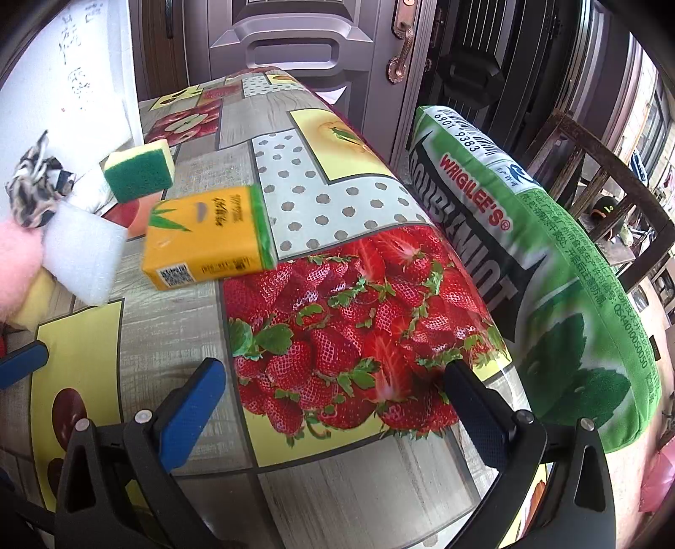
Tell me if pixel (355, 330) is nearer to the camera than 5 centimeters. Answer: No
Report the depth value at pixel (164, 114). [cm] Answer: 30.7 centimeters
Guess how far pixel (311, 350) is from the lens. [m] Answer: 0.117 meters
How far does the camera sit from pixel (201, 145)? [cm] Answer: 21.9 centimeters
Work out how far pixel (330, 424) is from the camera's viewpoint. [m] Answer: 0.097 meters
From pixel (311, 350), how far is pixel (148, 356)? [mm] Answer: 86 millimeters
